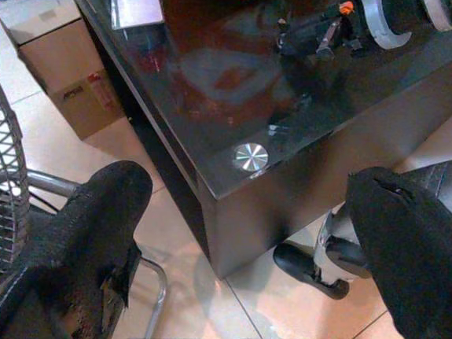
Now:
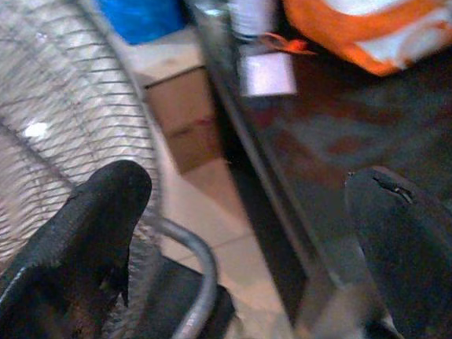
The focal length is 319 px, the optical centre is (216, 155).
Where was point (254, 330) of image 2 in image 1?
[177, 275]
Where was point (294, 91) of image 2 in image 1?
[165, 20]
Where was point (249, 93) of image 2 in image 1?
[121, 25]
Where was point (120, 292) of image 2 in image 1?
on the gripper
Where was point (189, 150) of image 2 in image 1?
[85, 111]
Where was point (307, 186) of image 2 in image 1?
[183, 111]
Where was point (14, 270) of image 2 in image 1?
on the gripper
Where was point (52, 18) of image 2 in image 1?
out of view
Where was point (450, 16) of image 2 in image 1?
out of view
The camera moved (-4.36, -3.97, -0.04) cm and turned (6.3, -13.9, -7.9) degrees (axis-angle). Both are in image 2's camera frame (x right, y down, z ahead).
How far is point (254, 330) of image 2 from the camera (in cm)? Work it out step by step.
Same point in image 1: (177, 275)
Lens distortion: small
With the camera's turn undone = (177, 275) rotated by (-6.3, 13.9, 7.9) degrees = (235, 315)
Parallax in x = 235 - 254 = -19 px
Pixels from centre = 235 - 216 = 19 px
Depth = (focal length * move right - pixels from centre * move ahead) / parallax = (319 * (-4.36) - 19 * (-0.04)) / (-19) = (-1390.84 - (-0.76)) / (-19) = -1390.08 / (-19) = 73.2 cm
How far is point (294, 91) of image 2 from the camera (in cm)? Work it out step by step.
Same point in image 1: (165, 20)
Lens distortion: small
With the camera's turn undone = (165, 20) rotated by (-6.3, 13.9, 7.9) degrees = (259, 60)
Parallax in x = 259 - 294 = -35 px
Pixels from centre = 259 - 216 = 43 px
Depth = (focal length * move right - pixels from centre * move ahead) / parallax = (319 * (-4.36) - 43 * (-0.04)) / (-35) = (-1390.84 - (-1.72)) / (-35) = -1389.12 / (-35) = 39.7 cm
